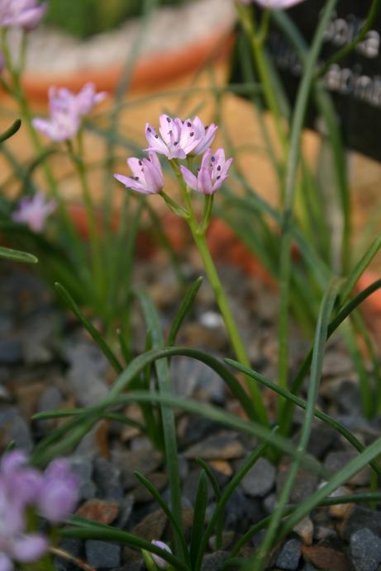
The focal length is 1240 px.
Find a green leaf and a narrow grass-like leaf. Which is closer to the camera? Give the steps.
Green leaf: pixel (121, 538), depth: about 31.9 cm
Narrow grass-like leaf: pixel (164, 410), depth: about 36.9 cm
Depths: 31.9 < 36.9
Closer to the camera: green leaf
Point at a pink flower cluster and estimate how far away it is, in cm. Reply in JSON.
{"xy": [178, 149], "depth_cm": 33.4}
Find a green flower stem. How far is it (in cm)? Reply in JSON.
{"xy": [218, 290], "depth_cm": 36.9}
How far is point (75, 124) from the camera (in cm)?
42.3
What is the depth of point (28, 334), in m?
0.508
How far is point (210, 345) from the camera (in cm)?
49.7
